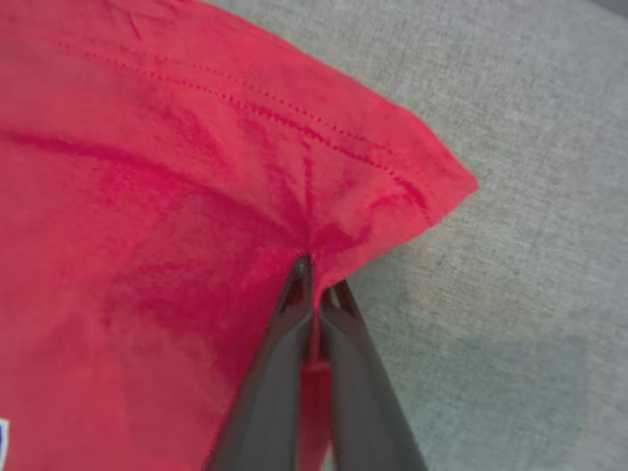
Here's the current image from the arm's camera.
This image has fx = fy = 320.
Query: how far between pixel <623, 404> and pixel <446, 435>
(A) 3.3 centimetres (B) 5.8 centimetres (C) 1.9 centimetres (D) 10.0 centimetres
Result: B
Query: Tell me if pixel <526, 449> is nearer to the camera than 5 centimetres.
(A) Yes (B) No
Result: B
Query: quick q: pixel <549, 429> under 4.1 centimetres from the cam?
(A) No (B) Yes
Result: A
Query: depth from camera for pixel <512, 358>
(A) 3.3 centimetres (B) 17.2 centimetres (C) 5.7 centimetres (D) 9.9 centimetres
Result: D
Query: Let me know the depth of pixel <576, 444>.
(A) 10.0 centimetres (B) 3.3 centimetres (C) 17.5 centimetres (D) 5.8 centimetres
Result: A
Query: How far does the camera sit from pixel <446, 435>?
(A) 9.9 centimetres (B) 14.5 centimetres
Result: A
Query: What's the 3D distance pixel <576, 444> to pixel <582, 411>?
Result: 1.2 centimetres
Query: Give the depth of pixel <582, 411> relative to the camera.
(A) 5.6 centimetres (B) 9.9 centimetres
Result: B
